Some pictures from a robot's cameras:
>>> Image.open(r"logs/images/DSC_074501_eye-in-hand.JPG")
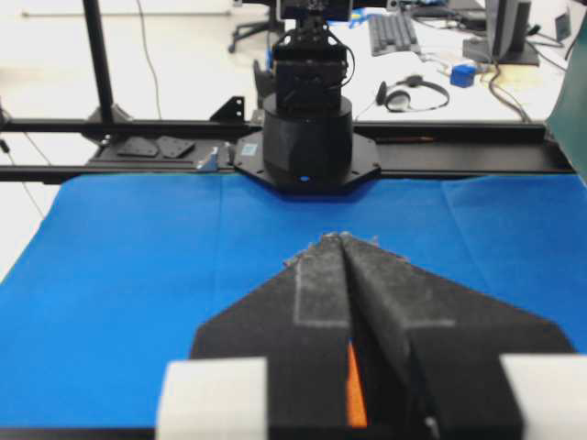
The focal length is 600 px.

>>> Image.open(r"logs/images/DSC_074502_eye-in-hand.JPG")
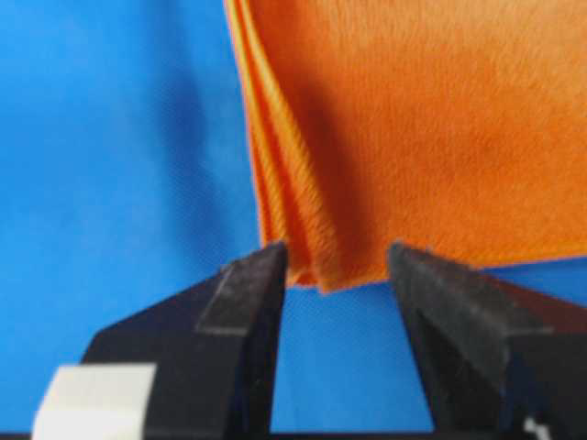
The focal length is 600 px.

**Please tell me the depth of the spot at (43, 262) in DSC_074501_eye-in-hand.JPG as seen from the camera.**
572 mm

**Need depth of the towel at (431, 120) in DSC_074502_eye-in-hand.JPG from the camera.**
198 mm

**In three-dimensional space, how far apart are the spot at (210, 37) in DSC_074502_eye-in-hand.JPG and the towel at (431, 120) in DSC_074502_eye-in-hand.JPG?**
83 mm

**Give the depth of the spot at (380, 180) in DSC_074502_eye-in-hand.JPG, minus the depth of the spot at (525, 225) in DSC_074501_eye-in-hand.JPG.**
-412 mm

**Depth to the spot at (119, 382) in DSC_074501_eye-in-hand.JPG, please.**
446 mm

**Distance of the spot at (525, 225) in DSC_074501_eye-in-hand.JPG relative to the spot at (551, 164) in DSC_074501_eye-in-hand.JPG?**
166 mm

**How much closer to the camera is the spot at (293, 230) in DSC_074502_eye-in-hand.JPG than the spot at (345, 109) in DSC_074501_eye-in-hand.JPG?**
449 mm

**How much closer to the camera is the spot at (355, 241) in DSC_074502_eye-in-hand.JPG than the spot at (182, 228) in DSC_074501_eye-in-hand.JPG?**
416 mm

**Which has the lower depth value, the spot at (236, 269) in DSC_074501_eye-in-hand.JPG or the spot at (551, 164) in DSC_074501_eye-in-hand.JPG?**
the spot at (236, 269) in DSC_074501_eye-in-hand.JPG

